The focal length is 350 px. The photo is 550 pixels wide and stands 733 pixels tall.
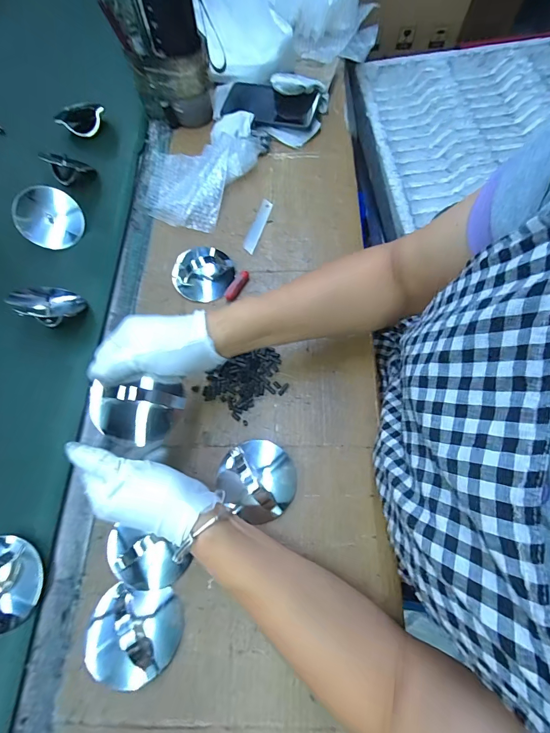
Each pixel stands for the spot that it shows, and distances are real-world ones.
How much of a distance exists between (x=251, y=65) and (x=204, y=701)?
86.0 cm

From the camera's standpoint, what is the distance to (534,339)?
17.3 centimetres

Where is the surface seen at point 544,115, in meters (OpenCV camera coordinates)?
(0.528, -0.492, 0.687)

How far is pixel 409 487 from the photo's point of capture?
0.825ft

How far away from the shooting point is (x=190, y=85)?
0.563 metres

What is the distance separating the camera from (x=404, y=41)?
0.805 meters

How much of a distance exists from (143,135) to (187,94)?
0.108 meters

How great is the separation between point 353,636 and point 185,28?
2.455 feet

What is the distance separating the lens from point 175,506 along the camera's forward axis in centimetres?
28.9

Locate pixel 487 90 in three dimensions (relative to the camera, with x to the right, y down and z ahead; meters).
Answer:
(0.458, -0.594, 0.754)

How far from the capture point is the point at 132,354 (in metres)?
0.315

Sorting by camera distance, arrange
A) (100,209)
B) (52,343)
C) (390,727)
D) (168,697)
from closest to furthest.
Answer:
1. (390,727)
2. (168,697)
3. (52,343)
4. (100,209)

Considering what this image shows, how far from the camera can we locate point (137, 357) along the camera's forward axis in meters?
0.313

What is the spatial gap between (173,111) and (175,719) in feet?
2.636

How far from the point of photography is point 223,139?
550 millimetres

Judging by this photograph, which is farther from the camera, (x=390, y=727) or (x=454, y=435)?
(x=390, y=727)

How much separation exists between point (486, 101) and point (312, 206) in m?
0.546

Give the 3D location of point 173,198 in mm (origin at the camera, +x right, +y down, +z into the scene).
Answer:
(-156, -260, 541)

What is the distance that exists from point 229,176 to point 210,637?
1.925ft

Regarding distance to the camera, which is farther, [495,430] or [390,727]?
[390,727]

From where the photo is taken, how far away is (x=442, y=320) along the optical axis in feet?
0.776

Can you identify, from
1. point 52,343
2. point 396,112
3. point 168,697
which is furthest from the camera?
point 396,112

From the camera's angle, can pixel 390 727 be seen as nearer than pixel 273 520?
Yes
